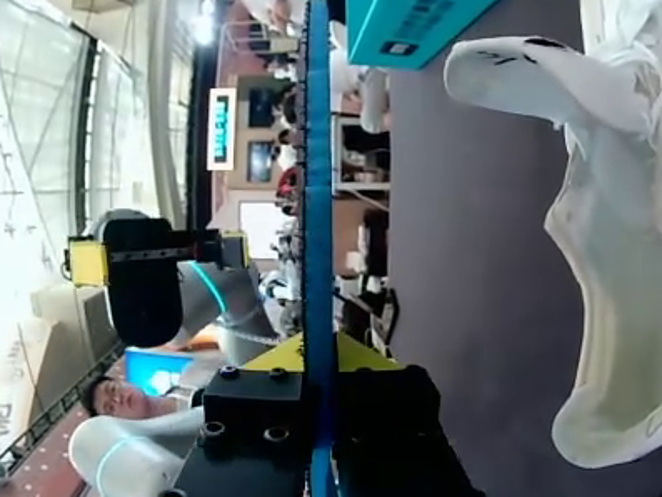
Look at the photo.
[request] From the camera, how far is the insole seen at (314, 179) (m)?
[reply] 0.08
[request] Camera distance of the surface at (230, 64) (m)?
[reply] 5.85
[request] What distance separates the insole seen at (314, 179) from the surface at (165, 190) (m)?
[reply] 6.67
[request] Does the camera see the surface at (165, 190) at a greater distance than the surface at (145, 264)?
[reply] Yes.
